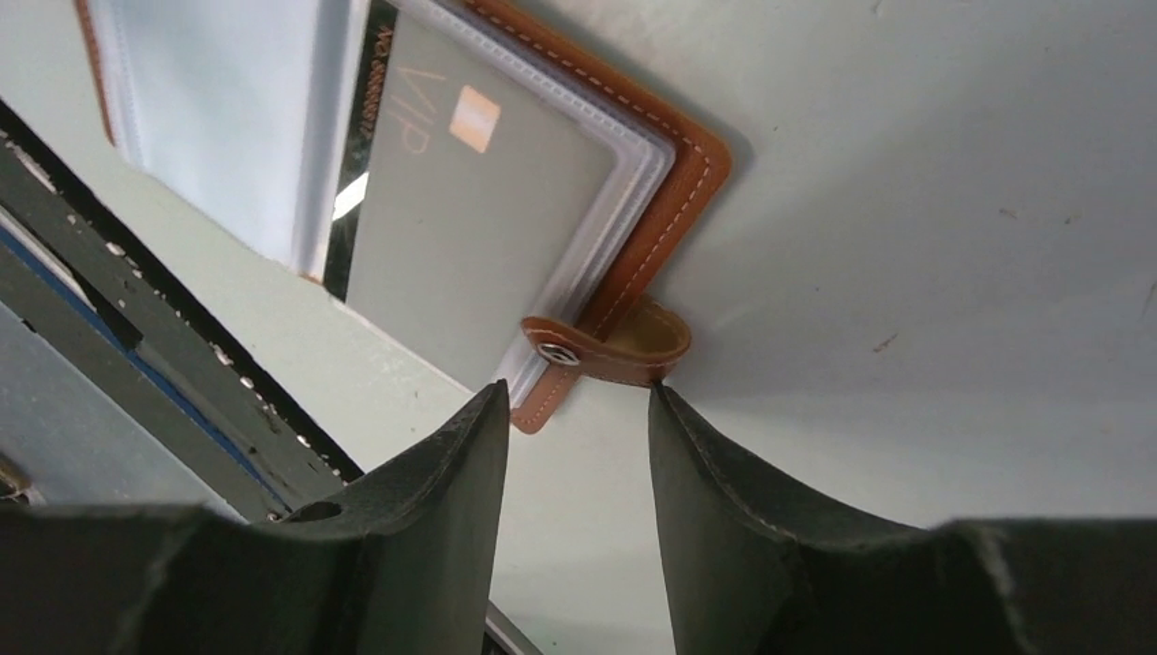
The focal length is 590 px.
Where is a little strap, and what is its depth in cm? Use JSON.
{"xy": [614, 354], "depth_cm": 13.0}
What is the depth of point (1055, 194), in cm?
9.3
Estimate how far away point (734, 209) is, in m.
0.115
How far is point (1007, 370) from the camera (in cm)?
11.3
